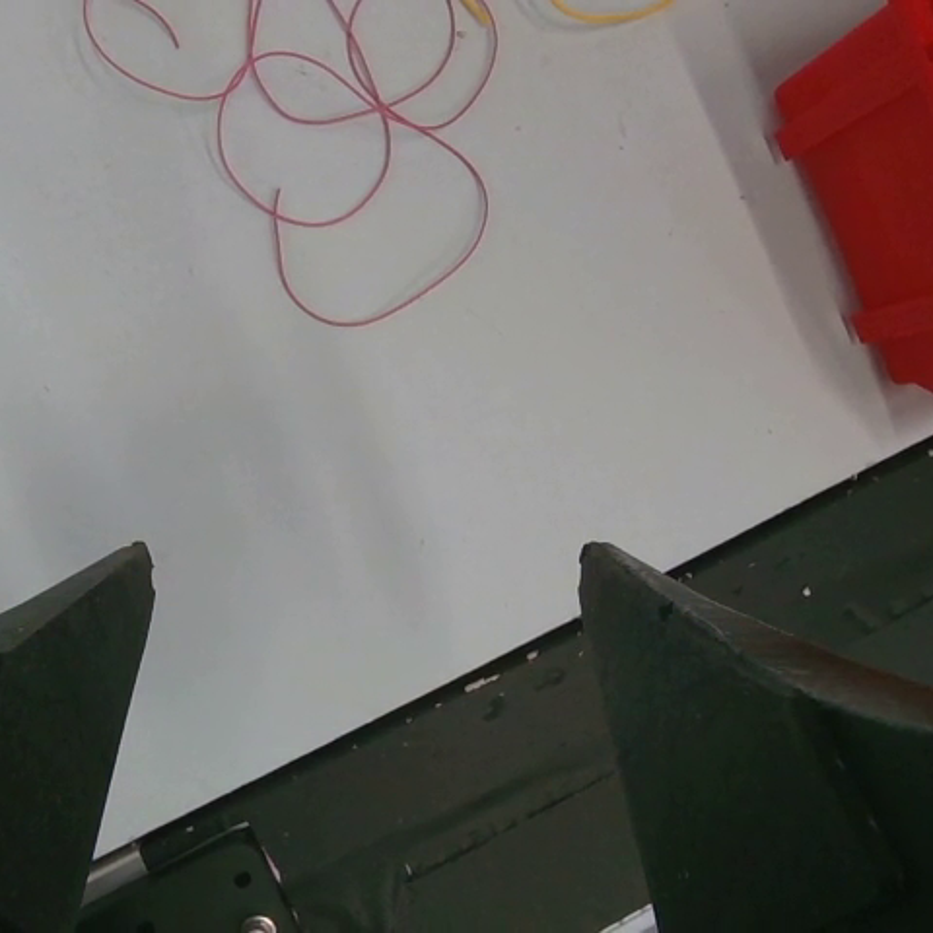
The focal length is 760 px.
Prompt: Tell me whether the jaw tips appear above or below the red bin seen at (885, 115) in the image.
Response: below

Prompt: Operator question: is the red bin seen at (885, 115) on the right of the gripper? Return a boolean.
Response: true

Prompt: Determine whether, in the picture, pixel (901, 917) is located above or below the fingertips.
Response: below

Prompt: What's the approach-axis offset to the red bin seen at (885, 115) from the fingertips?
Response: 0.209 m

